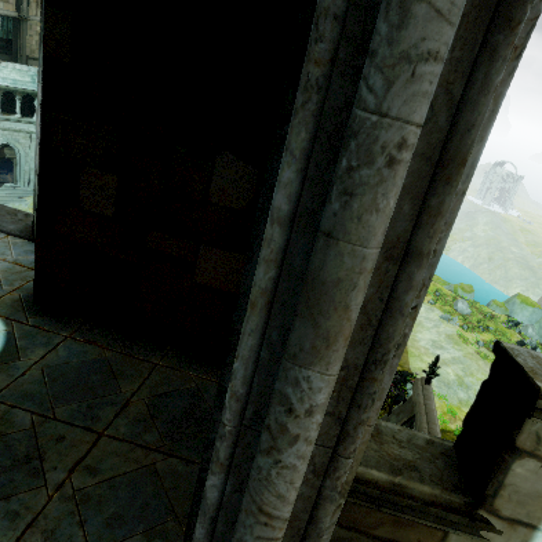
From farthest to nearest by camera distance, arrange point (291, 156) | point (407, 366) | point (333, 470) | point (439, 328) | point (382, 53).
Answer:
point (439, 328)
point (407, 366)
point (333, 470)
point (291, 156)
point (382, 53)

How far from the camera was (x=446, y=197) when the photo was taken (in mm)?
973

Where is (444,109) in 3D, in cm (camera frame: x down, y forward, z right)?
(-36, 91, 39)

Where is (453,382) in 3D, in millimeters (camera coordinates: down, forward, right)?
(7692, 29855, 12788)

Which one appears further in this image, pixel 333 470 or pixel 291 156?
pixel 333 470

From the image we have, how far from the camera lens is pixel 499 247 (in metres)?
73.5

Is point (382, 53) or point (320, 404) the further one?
point (320, 404)

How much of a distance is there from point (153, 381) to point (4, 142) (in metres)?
42.7

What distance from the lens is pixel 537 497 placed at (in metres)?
2.13

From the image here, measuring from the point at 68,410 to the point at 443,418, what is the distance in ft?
88.5

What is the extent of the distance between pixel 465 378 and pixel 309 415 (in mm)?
33308

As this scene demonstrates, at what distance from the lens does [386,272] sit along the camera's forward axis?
1.10 meters

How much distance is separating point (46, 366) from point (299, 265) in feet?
12.8

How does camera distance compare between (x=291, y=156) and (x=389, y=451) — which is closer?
(x=291, y=156)

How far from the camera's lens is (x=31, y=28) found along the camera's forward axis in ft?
133

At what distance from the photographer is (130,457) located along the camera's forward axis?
366 cm

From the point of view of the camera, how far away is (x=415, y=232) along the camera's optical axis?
1.03 meters

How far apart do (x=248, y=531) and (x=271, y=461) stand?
292mm

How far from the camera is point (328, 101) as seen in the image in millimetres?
968

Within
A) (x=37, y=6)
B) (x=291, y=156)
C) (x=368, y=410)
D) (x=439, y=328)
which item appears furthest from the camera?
(x=37, y=6)

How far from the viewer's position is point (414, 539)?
94.7 inches

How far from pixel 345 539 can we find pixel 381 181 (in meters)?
2.33

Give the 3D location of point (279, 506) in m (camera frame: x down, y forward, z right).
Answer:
(0.68, 1.35, 0.04)
